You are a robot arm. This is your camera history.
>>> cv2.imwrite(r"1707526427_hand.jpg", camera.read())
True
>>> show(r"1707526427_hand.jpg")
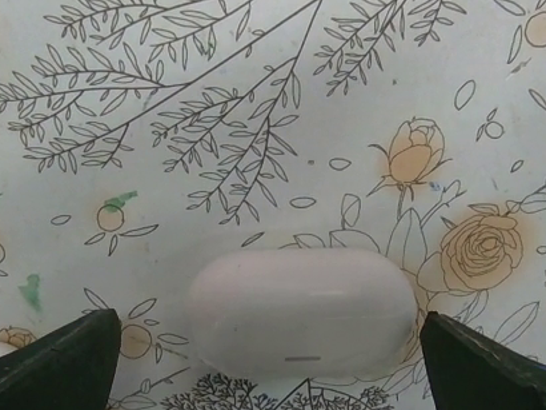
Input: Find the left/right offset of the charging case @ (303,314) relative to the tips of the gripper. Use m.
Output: 0.01 right
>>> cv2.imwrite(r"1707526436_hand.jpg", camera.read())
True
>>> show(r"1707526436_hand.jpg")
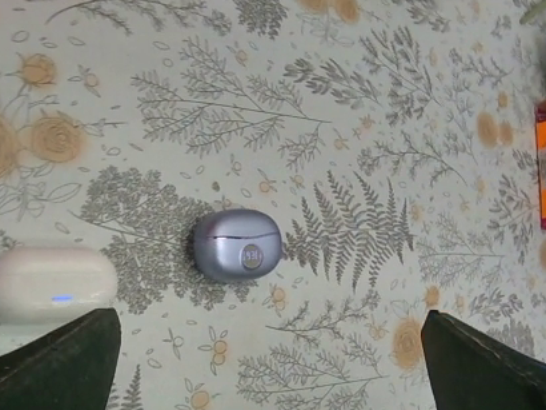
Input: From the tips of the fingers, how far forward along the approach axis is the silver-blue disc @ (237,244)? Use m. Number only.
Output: 0.14
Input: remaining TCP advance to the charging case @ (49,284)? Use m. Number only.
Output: 0.08
